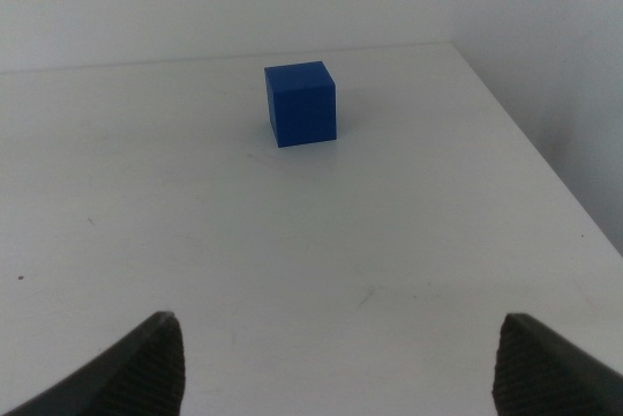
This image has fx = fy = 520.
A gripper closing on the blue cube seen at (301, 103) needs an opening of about 54 mm.
